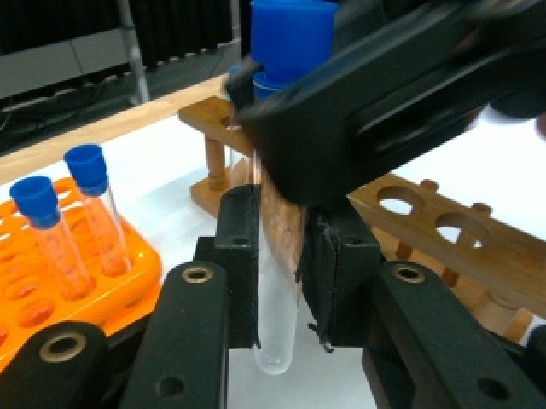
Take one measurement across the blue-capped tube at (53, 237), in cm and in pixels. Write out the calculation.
True size ≈ 1.5 cm
Opposite edges: (38, 245), (68, 230)
Size in pixels = √((68 - 38)² + (245 - 230)²) = 34 px
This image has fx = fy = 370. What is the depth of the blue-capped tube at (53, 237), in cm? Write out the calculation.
Distance from the camera = focal length · true size / size in pixels = 370 · 1.5 / 34 = 16.3 cm
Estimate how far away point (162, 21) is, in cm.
223.5
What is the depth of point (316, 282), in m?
0.08
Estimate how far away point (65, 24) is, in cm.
179.0
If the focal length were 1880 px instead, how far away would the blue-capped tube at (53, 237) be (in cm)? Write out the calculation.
Distance from the camera = focal length · true size / size in pixels = 1880 · 1.5 / 34 = 82.9 cm
